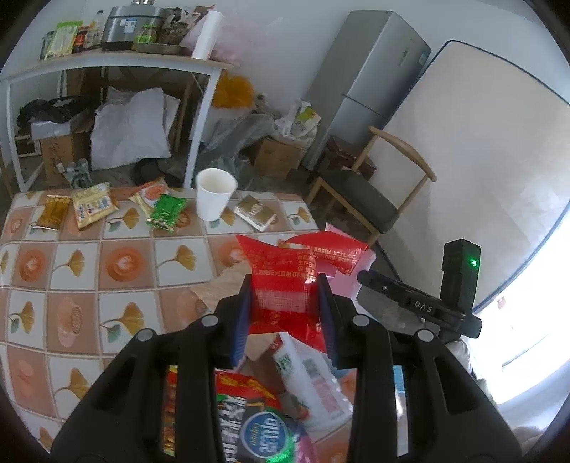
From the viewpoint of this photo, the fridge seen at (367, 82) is 1326 mm away.
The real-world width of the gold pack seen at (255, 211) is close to 53 mm.
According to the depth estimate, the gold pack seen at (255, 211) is 441 mm from the camera.
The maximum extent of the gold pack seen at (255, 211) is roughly 80 mm.
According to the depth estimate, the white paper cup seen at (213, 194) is 350 mm from the camera.
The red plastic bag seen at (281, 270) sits 108 mm from the camera.
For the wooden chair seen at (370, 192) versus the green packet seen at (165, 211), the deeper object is the wooden chair.
